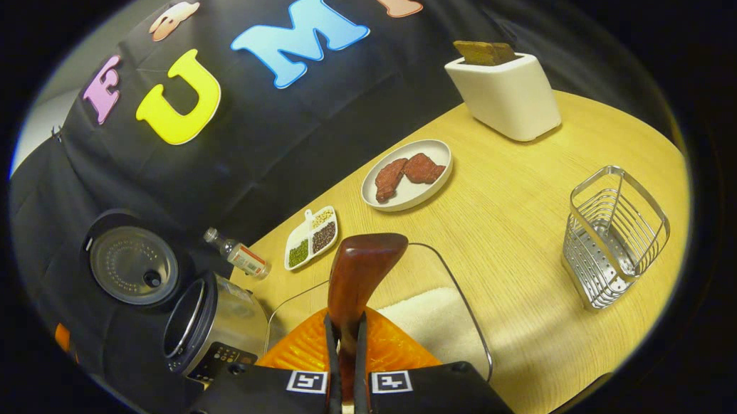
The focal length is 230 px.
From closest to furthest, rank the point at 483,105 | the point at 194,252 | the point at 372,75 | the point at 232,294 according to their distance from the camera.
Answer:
the point at 232,294
the point at 483,105
the point at 372,75
the point at 194,252

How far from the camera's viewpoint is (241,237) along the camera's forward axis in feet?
2.561

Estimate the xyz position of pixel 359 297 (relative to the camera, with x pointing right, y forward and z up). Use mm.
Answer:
(-3, 99, -48)

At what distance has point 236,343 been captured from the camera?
227 millimetres

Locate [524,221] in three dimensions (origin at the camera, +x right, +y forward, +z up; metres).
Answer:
(0.213, 0.259, -0.020)

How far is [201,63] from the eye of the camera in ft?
1.489

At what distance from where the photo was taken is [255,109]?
1.968 ft

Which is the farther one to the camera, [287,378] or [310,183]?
[310,183]

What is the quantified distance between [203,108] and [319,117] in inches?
15.46

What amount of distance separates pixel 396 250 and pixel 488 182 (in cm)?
33.0

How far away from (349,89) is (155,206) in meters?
0.875

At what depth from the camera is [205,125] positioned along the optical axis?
0.558 meters

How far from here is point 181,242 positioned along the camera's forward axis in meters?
0.698

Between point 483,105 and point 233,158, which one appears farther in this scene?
point 233,158

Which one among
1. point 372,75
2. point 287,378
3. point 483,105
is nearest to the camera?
point 287,378

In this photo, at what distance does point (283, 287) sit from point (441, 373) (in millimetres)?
479

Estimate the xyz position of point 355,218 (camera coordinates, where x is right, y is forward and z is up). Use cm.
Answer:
(-2.8, 50.0, -2.9)

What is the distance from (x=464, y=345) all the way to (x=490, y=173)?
0.309 meters

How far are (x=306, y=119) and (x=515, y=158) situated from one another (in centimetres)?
59.5

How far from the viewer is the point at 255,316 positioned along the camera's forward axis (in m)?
0.296

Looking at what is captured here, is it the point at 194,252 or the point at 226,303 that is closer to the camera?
the point at 226,303

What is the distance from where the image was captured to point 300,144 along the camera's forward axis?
69.3cm

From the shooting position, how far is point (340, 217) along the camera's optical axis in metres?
0.541
